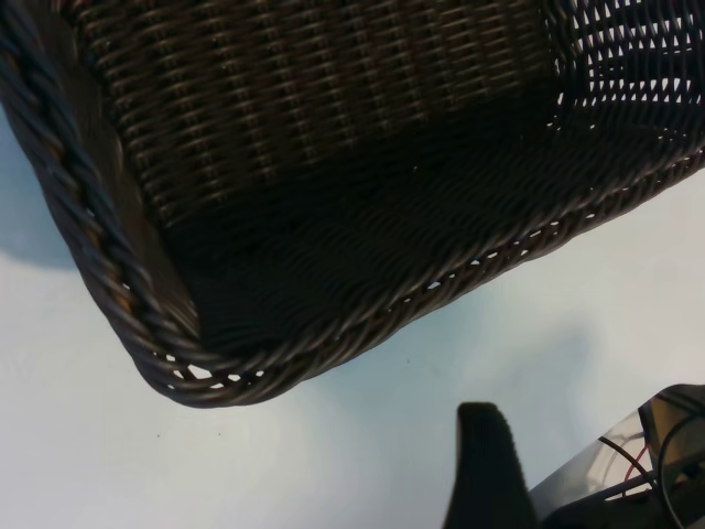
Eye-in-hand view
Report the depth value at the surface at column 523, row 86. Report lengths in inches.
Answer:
It's about 10.0 in away.
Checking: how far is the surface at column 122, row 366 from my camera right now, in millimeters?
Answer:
Its depth is about 198 mm.
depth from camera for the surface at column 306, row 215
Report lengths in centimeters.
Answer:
Roughly 21.5 cm from the viewpoint.
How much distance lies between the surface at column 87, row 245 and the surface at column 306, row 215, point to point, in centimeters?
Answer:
That's roughly 9.3 cm.
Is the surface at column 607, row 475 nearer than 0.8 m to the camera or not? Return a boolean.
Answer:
True
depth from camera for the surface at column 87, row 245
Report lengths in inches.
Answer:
Roughly 5.3 in from the viewpoint.
